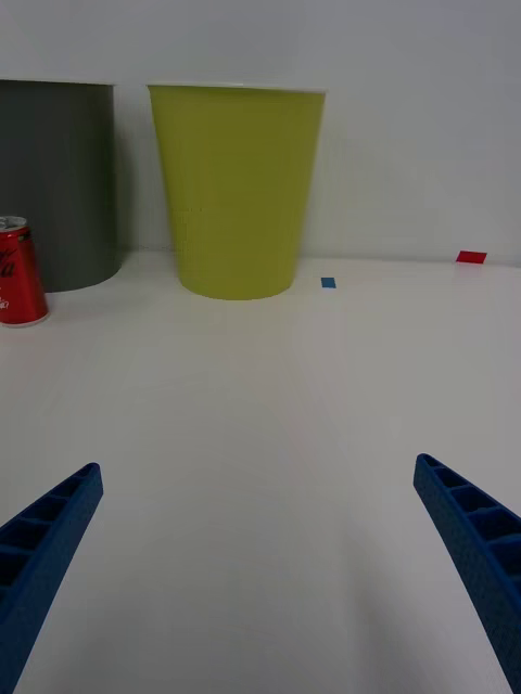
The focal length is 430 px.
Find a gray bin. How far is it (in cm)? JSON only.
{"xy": [61, 185], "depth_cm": 47.0}
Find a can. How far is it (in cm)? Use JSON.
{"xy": [18, 285], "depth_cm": 42.6}
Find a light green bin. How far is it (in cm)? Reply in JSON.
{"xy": [237, 190], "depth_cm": 44.9}
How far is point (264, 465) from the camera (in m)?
0.29
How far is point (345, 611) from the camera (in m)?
0.21
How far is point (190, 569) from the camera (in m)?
0.23
